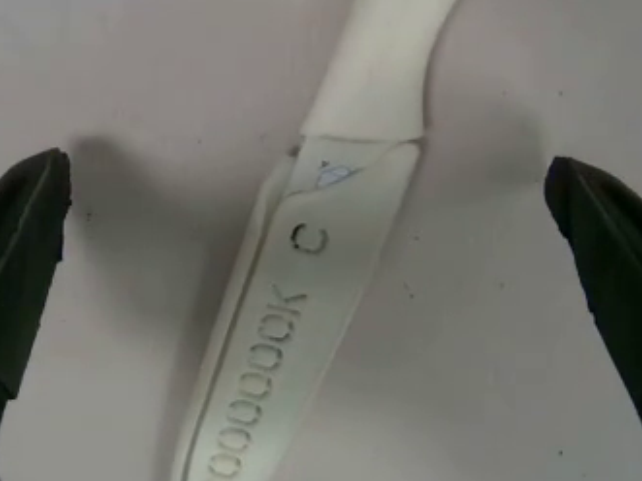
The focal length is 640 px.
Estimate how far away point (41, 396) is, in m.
0.150
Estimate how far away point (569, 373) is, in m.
0.152
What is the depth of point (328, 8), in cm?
13.7
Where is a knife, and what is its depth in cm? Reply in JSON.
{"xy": [332, 256], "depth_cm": 13.9}
